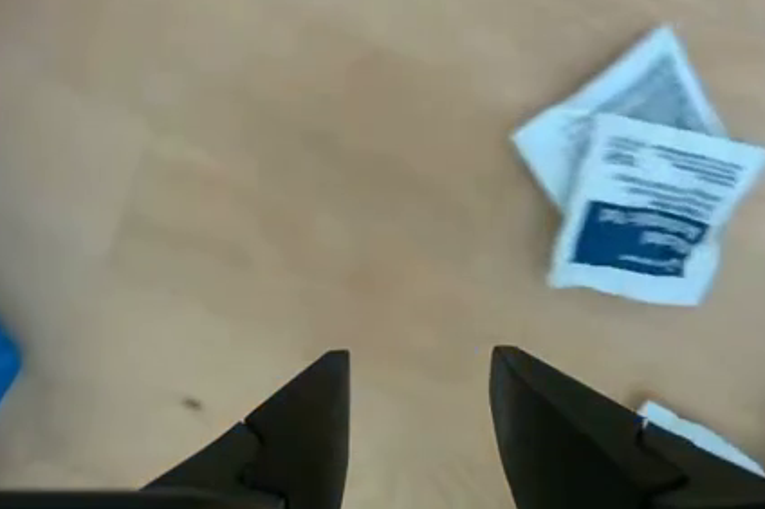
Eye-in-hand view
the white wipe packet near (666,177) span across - 1.7 inches
